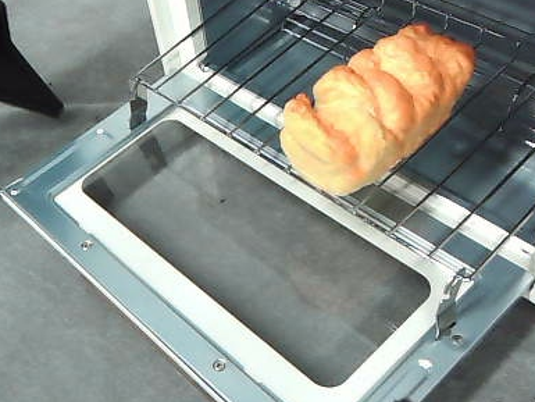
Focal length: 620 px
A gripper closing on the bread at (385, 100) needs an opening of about 2.2 inches.
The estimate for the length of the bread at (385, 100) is 4.1 inches.
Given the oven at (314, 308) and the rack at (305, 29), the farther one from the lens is the rack.
